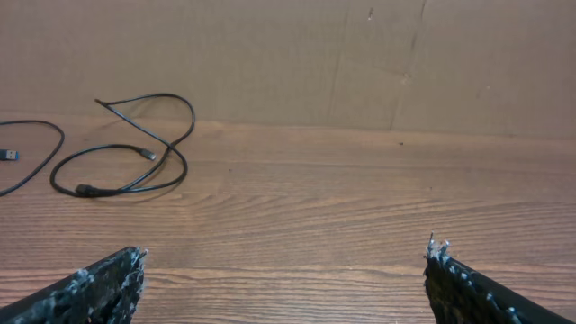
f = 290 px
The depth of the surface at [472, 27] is 56.0 centimeters.
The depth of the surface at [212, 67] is 55.9 centimeters.
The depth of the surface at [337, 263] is 31.1 centimeters.
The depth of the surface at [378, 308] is 27.0 centimeters.
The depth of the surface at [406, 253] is 33.0 centimeters.
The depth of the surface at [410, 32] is 55.7 centimeters.
